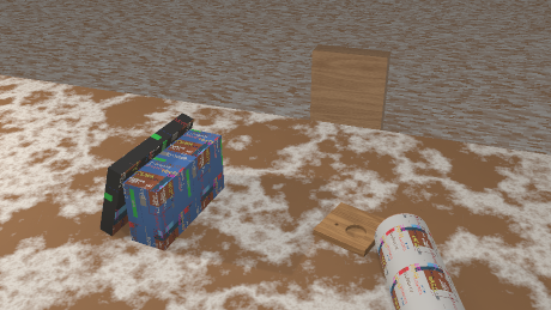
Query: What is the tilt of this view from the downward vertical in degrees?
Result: 60
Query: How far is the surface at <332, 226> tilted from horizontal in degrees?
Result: 1
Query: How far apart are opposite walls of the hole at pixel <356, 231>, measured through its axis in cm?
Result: 2.2
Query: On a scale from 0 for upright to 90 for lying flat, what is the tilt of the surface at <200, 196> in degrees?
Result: 0
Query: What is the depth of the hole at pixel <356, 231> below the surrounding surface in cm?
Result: 0.5
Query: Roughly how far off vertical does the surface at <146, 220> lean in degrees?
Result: 0
